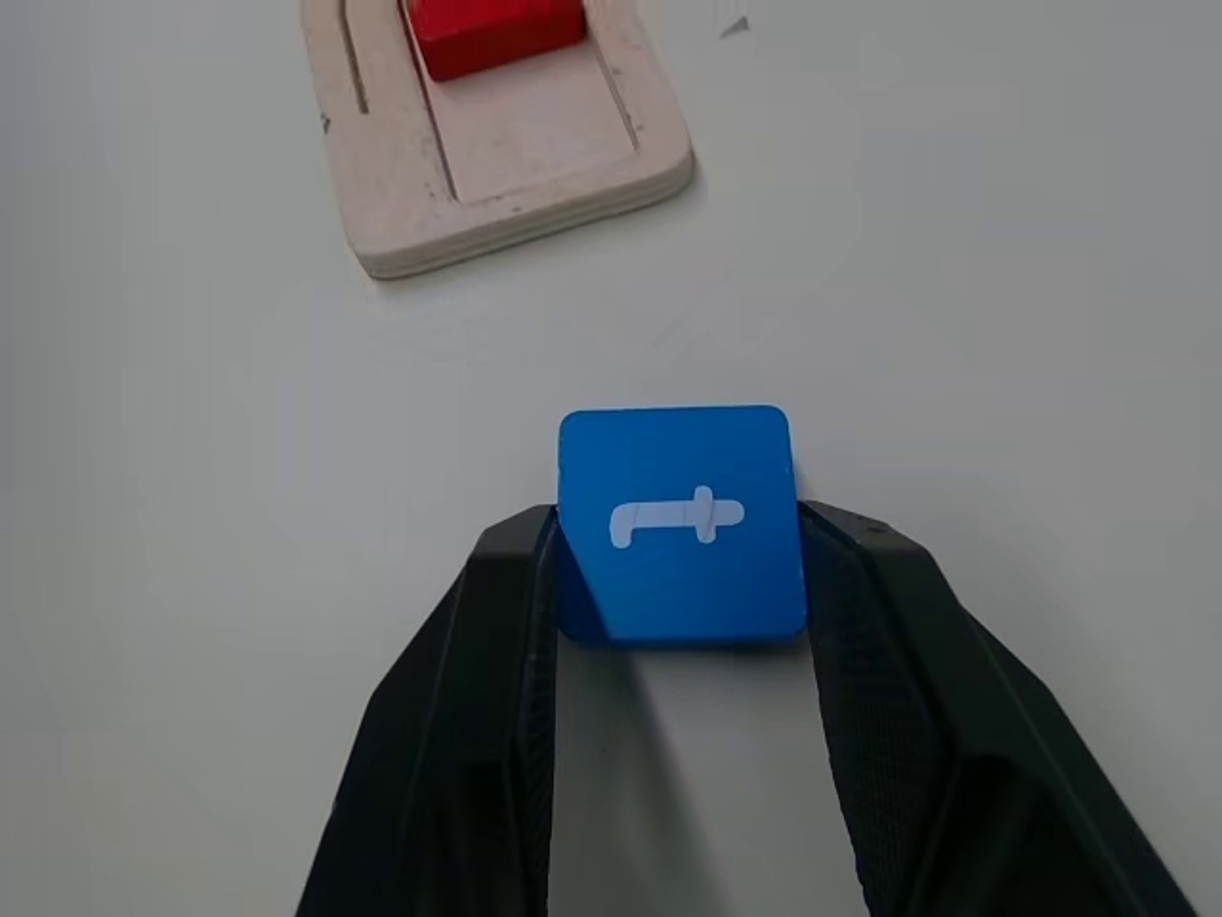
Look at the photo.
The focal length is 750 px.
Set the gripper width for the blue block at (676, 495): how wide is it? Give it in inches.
About 1 in.

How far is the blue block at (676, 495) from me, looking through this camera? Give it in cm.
It's about 9 cm away.

